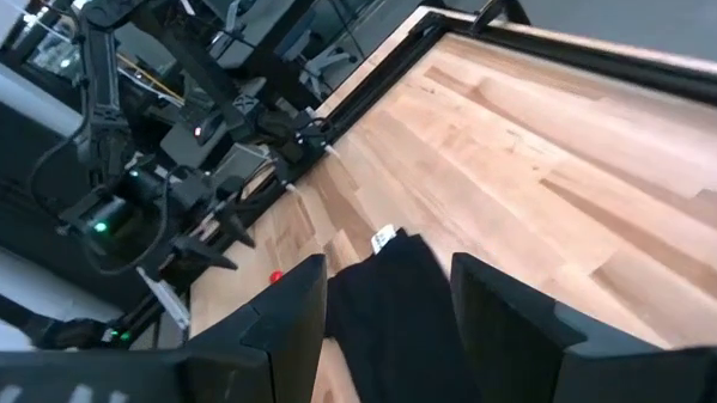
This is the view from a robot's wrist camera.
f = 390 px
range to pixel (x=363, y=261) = 20 in
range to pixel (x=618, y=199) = 14 in
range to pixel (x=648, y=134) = 15 in
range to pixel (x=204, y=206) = 21 in
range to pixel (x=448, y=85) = 25 in
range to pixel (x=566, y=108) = 18 in
